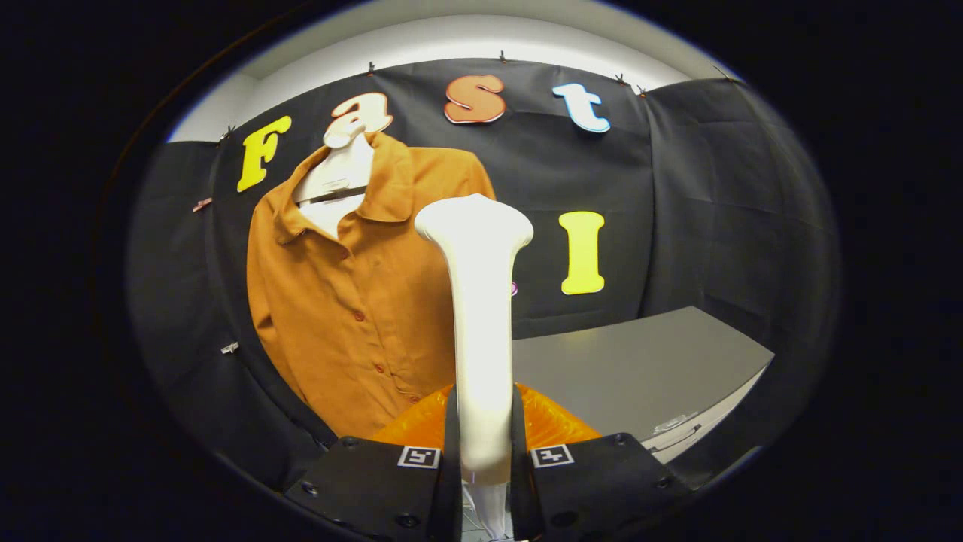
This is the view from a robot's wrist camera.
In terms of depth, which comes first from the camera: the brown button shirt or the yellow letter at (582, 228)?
The brown button shirt is nearer.

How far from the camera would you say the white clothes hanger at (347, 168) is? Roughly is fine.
Its depth is about 28 cm.

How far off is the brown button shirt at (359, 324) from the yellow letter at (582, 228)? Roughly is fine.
Straight line: 72 cm.

